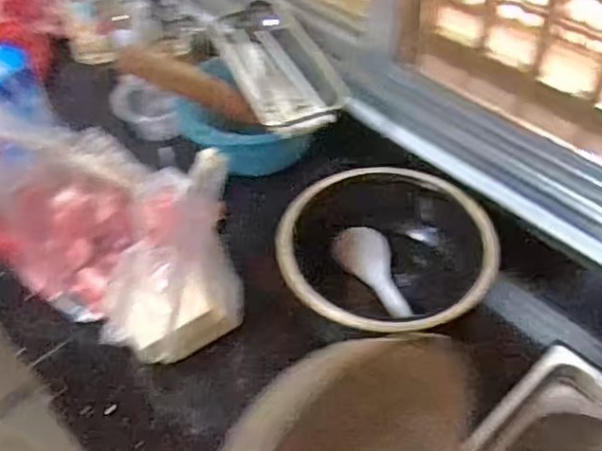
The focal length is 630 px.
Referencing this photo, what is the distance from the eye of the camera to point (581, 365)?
0.74 meters

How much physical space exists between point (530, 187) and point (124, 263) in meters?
0.51

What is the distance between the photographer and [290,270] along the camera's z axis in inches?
26.89

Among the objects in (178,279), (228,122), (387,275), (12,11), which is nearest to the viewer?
(178,279)

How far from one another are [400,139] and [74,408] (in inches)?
21.89

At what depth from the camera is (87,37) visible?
1.11m

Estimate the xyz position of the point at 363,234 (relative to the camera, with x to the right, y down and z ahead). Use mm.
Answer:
(81, 12, 822)

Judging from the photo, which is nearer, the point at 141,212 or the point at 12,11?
the point at 141,212

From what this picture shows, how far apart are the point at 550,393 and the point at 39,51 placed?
100.8cm

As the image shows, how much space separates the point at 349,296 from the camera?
2.576 feet

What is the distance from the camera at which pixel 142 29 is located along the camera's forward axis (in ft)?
3.52

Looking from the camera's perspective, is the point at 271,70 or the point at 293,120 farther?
the point at 271,70

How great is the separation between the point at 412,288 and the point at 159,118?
491mm

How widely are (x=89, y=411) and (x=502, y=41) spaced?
79.4 centimetres

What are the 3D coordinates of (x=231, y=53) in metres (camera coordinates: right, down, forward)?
(-0.106, -0.263, 0.963)

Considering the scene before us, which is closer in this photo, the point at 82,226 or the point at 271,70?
the point at 82,226

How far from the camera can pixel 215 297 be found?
2.395 ft

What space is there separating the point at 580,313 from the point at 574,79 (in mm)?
339

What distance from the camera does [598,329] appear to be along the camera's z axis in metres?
0.81

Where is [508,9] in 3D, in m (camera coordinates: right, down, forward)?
(0.315, -0.328, 0.962)

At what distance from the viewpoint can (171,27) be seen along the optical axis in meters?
1.15

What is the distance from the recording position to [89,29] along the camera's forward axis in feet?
3.62

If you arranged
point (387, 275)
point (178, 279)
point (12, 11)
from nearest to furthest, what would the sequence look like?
point (178, 279) → point (387, 275) → point (12, 11)
